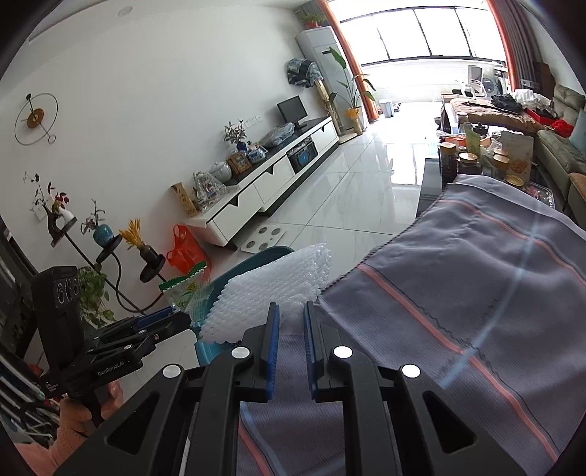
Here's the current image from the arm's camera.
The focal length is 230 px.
So how far is the grey striped cloth at pixel (476, 293) from point (474, 245)? Round it. Answer in a sentence.
That's roughly 0.05 meters.

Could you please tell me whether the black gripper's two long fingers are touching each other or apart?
Slightly apart

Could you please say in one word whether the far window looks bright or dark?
Bright

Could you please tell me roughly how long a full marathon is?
A full marathon is about 42.2 kilometres long.

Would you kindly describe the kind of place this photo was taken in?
It is an indoor living space with white walls and a shiny tiled floor.

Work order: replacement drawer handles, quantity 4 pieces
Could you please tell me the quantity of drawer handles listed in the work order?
The work order lists 4 pieces.

Compare the depth of point (467, 246) and the grey striped cloth at pixel (476, 293). Which is farther? Answer in a sentence.
Point (467, 246) is further.

Need depth of point (474, 245) from the camera. Round it. Answer in a sentence.
It's 0.16 meters away.

